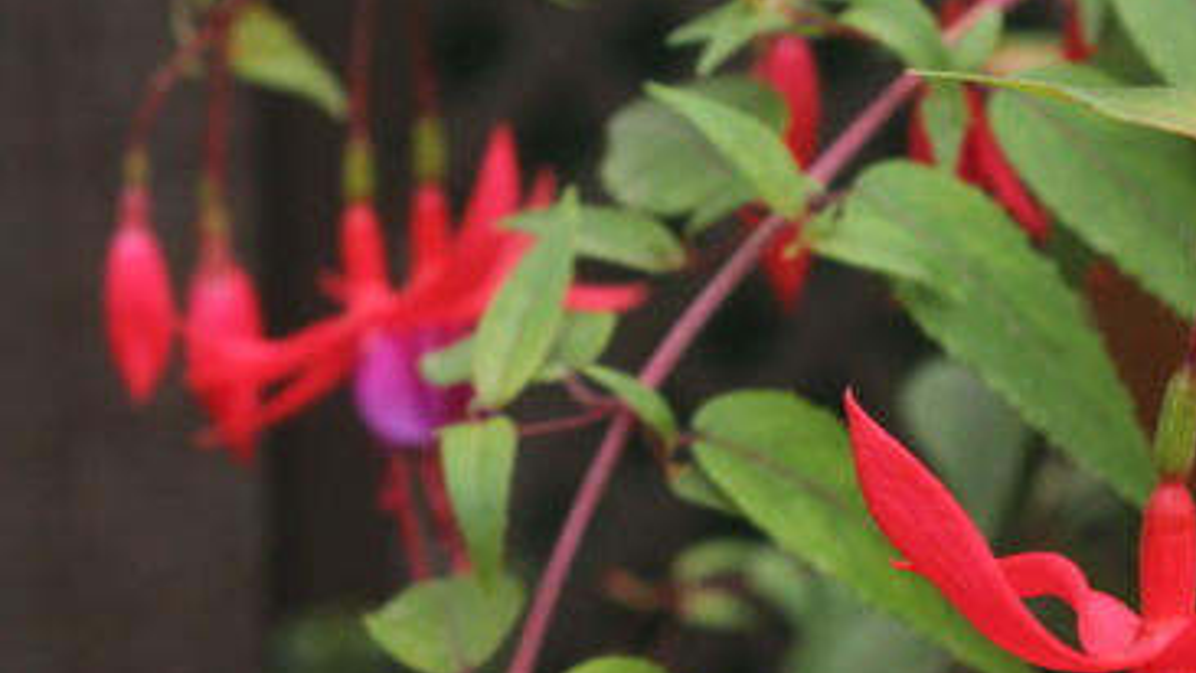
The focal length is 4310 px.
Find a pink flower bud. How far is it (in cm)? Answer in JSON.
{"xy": [223, 344], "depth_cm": 43.6}
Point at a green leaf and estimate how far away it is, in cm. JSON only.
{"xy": [1164, 243], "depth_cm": 37.1}
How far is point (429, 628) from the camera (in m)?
0.376
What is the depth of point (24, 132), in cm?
54.3
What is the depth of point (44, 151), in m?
0.545
